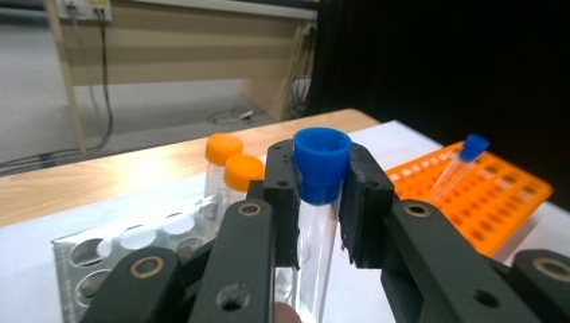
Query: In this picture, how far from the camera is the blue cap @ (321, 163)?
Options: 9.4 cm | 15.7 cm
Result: 9.4 cm
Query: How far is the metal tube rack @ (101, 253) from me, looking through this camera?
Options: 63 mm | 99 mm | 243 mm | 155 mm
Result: 155 mm
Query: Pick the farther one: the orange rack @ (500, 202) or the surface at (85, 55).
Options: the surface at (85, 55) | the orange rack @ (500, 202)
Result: the surface at (85, 55)
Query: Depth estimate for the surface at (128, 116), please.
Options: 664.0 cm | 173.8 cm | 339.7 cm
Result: 173.8 cm
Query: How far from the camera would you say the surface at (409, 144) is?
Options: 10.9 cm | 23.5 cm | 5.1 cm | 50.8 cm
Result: 50.8 cm
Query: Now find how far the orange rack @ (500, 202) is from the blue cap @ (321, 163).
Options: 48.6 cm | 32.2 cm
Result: 32.2 cm
